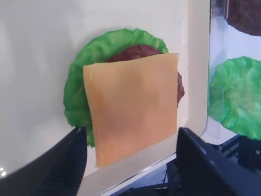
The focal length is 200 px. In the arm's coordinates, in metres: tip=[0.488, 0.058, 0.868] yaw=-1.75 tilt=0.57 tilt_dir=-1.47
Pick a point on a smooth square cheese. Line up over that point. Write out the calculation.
Smooth square cheese: pixel (133, 106)
Where the gripper would land: (107, 117)
Gap right in the picture ≈ 0.021 m
Gap up in the picture ≈ 0.005 m
Picture right, in the arm's axes = (cos(yaw), sin(yaw)) = (cos(-1.75), sin(-1.75)) = (-0.178, -0.984)
Picture up, in the arm's axes = (-sin(yaw), cos(yaw)) = (0.984, -0.178)
Move = gap right × picture right + gap up × picture up = 0.021 × (-0.178, -0.984) + 0.005 × (0.984, -0.178) = (0.001, -0.022) m
New position = tip + move = (0.488, 0.058) + (0.001, -0.022) = (0.489, 0.036) m
Length of the move = √(0.001² + (-0.022)²) = 0.022 m
Lined up before moving (within 0.02 m)? 0.022 ≥ 0.02, so no
